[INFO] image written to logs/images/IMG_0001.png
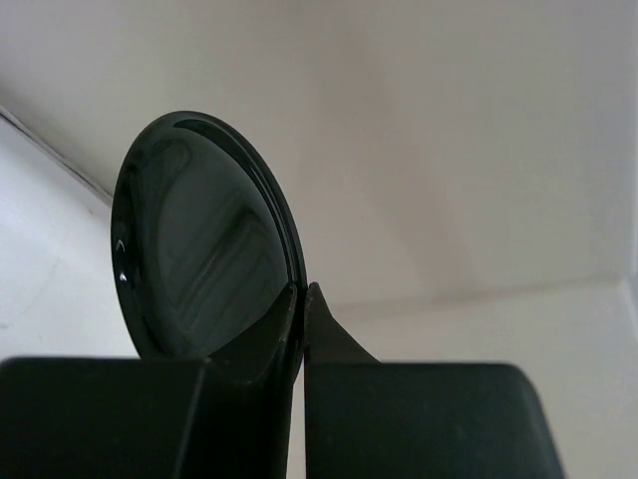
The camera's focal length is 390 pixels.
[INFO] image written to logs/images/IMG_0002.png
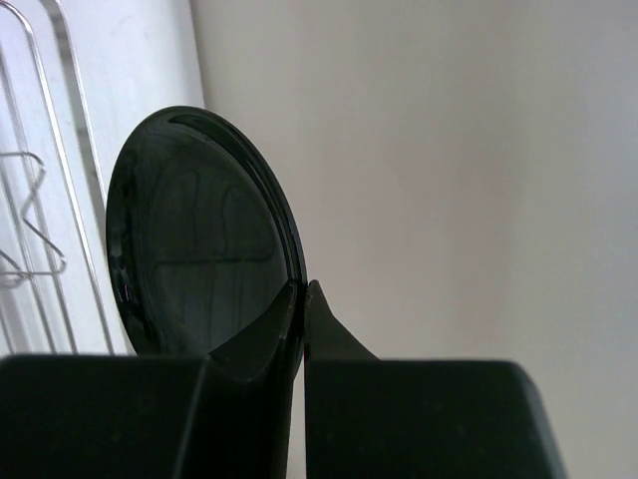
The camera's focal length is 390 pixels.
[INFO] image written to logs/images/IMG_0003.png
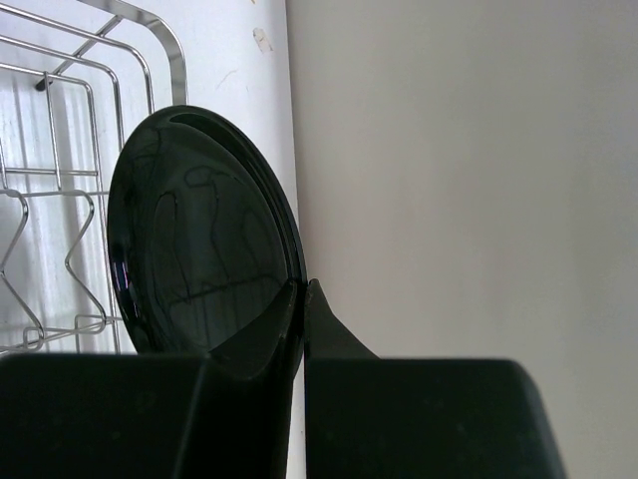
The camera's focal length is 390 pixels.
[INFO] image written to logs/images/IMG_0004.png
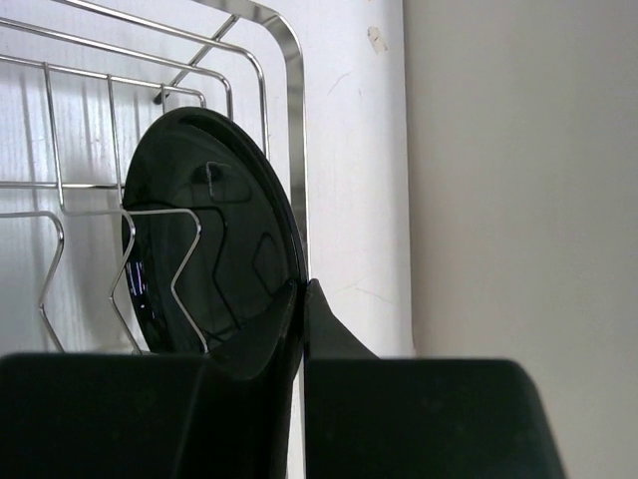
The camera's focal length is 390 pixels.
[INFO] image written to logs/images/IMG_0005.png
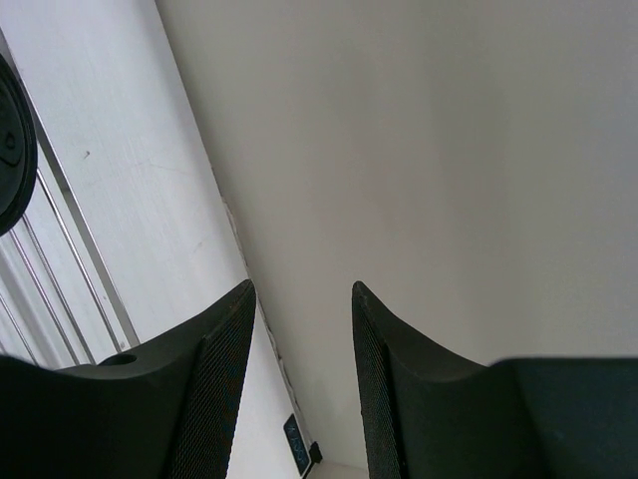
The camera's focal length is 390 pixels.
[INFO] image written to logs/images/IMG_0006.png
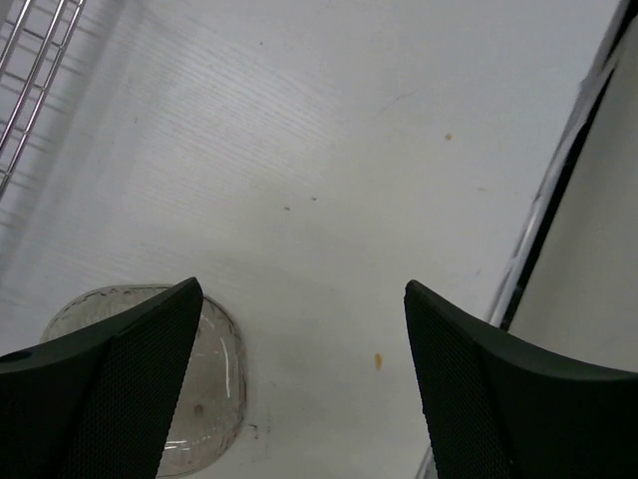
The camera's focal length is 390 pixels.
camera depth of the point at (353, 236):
0.313 meters
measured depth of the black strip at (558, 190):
0.348 meters
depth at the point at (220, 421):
0.306 meters
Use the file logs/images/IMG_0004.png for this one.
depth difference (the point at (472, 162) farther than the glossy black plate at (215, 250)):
0.241 meters
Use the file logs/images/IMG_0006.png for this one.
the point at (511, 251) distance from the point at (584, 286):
0.059 meters
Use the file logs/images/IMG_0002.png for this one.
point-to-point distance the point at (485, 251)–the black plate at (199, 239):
0.350 meters
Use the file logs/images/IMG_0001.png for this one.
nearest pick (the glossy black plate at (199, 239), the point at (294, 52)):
The glossy black plate at (199, 239)
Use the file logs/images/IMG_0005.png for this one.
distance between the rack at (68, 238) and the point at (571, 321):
0.531 meters
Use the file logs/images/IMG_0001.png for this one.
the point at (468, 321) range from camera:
0.530 meters
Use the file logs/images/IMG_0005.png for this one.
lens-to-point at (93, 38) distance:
0.424 meters
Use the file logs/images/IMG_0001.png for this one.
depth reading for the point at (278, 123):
0.369 meters
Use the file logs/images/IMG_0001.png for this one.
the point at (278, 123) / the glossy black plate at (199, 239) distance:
0.221 meters
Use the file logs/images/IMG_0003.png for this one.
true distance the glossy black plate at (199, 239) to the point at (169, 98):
0.234 meters
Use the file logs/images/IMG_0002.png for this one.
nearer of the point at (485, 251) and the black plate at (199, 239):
The black plate at (199, 239)
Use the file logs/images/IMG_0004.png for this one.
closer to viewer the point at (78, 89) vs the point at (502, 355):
The point at (78, 89)
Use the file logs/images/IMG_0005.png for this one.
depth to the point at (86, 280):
0.394 meters
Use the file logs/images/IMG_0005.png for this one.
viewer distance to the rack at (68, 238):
0.382 meters
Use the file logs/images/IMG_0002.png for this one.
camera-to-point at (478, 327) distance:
0.463 meters
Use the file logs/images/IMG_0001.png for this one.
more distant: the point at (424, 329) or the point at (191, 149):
The point at (424, 329)
